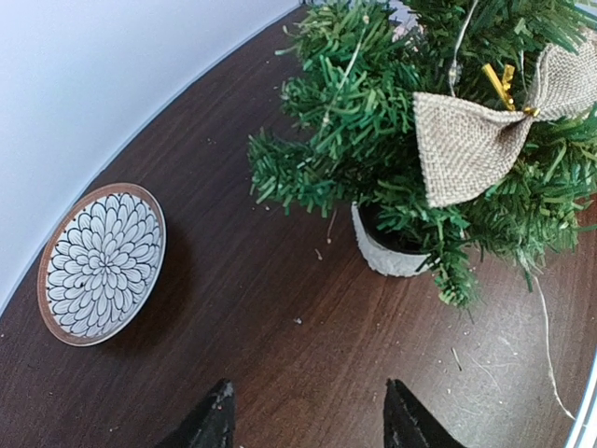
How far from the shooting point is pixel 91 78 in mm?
358

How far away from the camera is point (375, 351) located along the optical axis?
0.268 metres

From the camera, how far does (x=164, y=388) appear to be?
268 millimetres

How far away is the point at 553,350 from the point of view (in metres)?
0.238

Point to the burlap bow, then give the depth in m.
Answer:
(466, 140), 0.098 m

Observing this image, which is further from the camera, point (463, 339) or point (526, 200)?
point (463, 339)

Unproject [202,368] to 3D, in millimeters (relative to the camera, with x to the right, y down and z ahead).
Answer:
(-101, 131, 276)

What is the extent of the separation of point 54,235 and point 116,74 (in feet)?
0.867

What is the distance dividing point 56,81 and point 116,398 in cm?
42.1

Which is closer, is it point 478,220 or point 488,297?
point 478,220

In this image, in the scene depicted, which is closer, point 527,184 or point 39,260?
point 527,184

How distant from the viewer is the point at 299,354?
0.275 m

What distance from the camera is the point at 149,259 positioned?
1.059ft

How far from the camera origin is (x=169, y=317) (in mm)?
302

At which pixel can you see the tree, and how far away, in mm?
(373, 121), 121 mm

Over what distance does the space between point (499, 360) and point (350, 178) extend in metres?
0.233

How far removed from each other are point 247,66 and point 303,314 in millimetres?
437

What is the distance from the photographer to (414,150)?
0.440 feet

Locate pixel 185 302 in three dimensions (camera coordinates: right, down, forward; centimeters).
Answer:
(-12.8, 7.3, 30.9)
